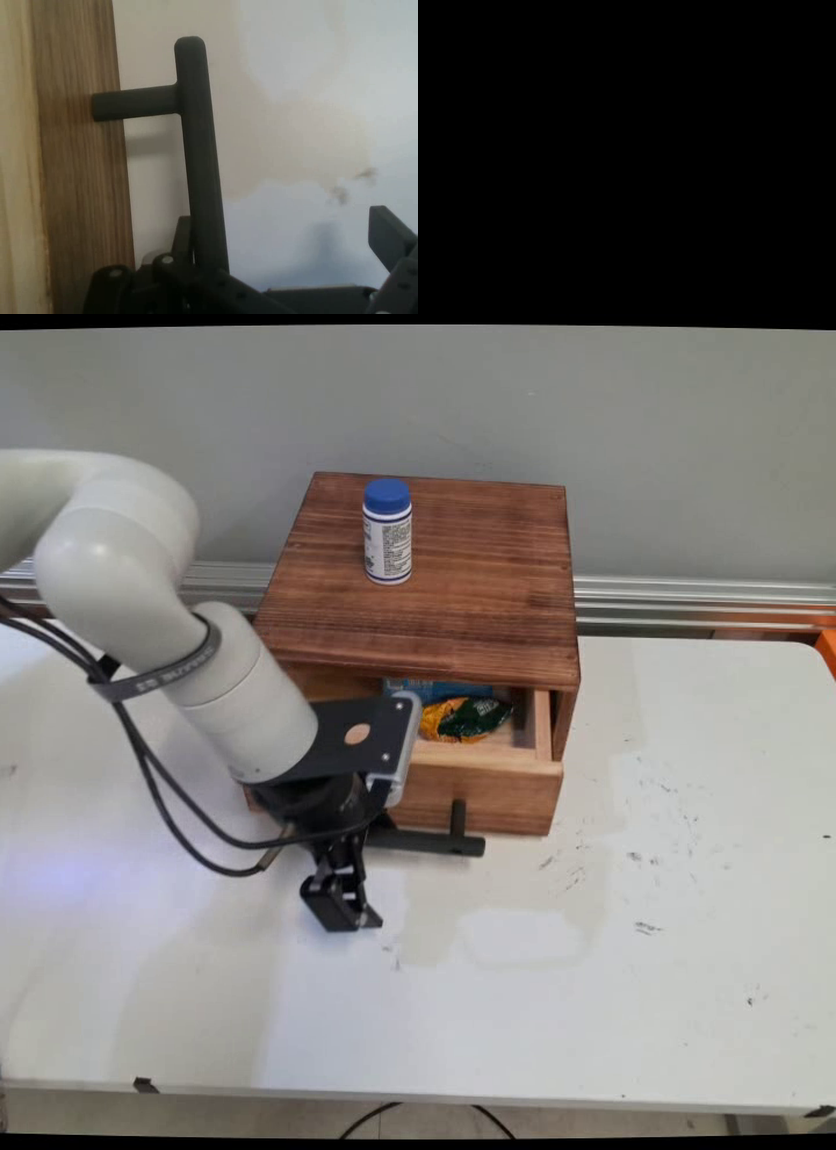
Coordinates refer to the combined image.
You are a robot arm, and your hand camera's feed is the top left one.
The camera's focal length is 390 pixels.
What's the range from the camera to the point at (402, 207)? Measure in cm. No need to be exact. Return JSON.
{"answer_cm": 23}
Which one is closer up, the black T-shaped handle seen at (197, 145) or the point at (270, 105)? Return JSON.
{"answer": "black T-shaped handle seen at (197, 145)"}
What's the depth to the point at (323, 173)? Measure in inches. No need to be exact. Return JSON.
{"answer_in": 9}
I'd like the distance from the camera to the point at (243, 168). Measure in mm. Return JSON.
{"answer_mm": 243}
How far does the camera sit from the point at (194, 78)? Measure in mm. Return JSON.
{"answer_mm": 169}
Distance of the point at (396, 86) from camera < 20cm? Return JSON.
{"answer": false}
